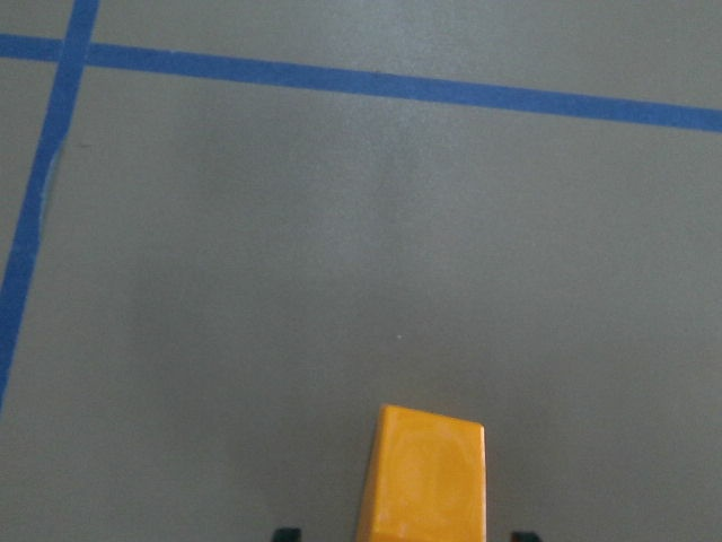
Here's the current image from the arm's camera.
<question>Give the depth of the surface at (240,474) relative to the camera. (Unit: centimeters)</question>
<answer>17.2 centimeters from the camera.</answer>
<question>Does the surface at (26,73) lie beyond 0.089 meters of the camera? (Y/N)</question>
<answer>Y.</answer>
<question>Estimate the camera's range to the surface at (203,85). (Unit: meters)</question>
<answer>About 0.202 meters from the camera.</answer>
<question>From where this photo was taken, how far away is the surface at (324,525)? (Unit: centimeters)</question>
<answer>17.0 centimeters, roughly.</answer>
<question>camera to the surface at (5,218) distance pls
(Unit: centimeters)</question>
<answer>I'd estimate 18.6 centimeters.</answer>
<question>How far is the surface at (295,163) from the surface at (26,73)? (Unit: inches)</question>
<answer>About 4.3 inches, straight-line.</answer>
